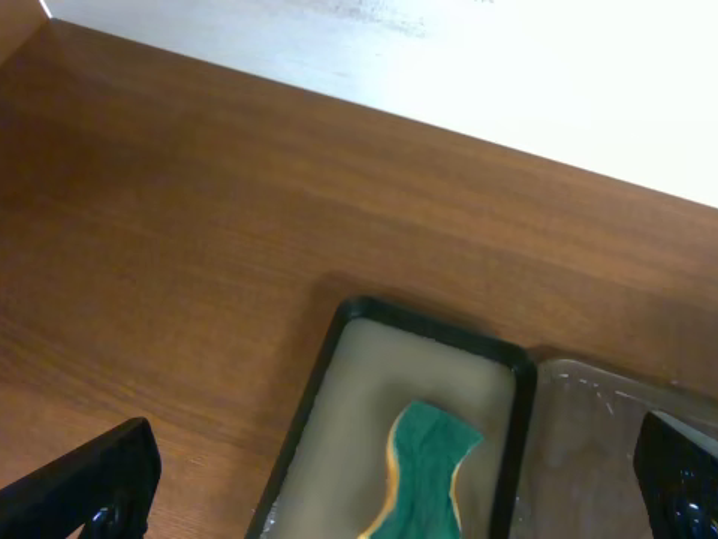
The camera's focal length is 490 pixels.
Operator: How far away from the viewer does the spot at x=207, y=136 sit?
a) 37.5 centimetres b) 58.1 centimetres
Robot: b)
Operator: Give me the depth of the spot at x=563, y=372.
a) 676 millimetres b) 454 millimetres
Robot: b)
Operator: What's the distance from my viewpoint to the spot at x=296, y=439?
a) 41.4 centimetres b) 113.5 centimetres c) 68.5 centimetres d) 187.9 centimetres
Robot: a)
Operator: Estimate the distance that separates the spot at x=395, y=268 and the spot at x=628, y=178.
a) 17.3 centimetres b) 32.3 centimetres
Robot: b)
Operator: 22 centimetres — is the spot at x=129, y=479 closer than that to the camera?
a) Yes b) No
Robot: a)
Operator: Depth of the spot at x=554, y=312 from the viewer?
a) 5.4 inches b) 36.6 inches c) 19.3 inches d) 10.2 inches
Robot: c)
